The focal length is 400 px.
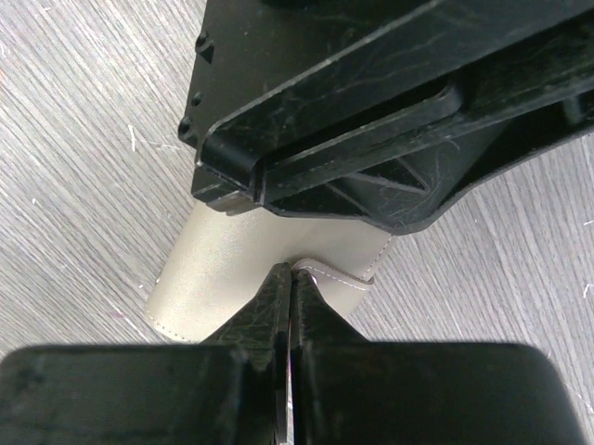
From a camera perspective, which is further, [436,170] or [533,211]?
[533,211]

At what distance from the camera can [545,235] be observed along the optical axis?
180mm

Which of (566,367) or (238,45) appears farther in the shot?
(566,367)

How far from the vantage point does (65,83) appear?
14.2cm

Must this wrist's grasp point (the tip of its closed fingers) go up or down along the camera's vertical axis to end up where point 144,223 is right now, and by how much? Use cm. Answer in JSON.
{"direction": "up", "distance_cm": 1.9}

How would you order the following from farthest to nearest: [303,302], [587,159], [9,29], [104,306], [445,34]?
[104,306], [587,159], [9,29], [303,302], [445,34]

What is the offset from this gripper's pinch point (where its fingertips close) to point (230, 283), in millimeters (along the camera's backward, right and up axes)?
(-11, -24, -4)

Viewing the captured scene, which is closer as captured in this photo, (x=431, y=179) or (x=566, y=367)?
(x=431, y=179)

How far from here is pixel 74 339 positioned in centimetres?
19.9

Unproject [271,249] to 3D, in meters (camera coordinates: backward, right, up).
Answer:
(-0.153, -0.010, -0.010)

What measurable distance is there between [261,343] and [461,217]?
0.125 metres

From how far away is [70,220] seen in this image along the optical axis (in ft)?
0.550

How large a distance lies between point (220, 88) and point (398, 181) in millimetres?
54

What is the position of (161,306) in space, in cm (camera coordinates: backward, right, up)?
(-17.1, -5.8, -3.6)

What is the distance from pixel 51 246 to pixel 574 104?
0.189 m

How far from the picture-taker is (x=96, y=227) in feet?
0.557

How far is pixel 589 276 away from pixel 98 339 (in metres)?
0.244

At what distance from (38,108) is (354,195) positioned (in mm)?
119

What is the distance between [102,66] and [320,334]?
0.120m

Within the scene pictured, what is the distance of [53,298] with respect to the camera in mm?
187

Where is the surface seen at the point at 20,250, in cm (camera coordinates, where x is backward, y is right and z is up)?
(-17.4, -12.0, -1.2)

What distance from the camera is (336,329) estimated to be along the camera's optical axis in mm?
87

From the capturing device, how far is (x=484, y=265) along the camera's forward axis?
0.186m

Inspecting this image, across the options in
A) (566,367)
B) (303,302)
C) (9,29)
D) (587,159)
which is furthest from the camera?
(566,367)

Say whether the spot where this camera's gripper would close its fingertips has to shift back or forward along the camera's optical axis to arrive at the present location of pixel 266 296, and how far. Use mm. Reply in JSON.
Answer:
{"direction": "back", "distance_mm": 38}

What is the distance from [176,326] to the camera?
0.171m

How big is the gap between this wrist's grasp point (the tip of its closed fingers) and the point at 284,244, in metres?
0.012
